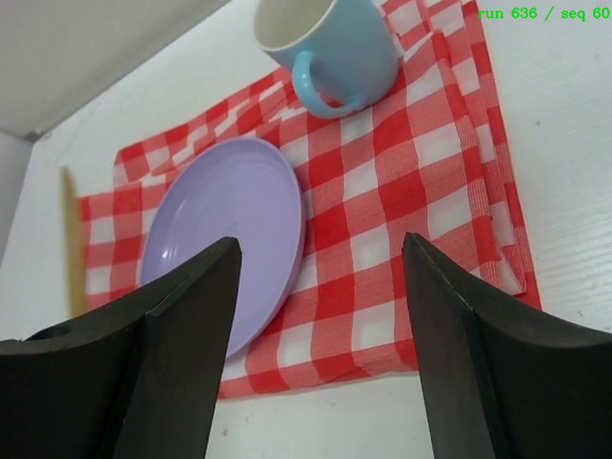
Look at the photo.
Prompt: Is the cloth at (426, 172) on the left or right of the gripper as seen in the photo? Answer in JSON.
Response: {"result": "right"}

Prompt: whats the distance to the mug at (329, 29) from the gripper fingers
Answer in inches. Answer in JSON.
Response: {"result_in": 7.2}

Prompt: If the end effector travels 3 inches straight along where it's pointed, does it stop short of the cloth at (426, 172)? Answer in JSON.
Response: {"result": true}

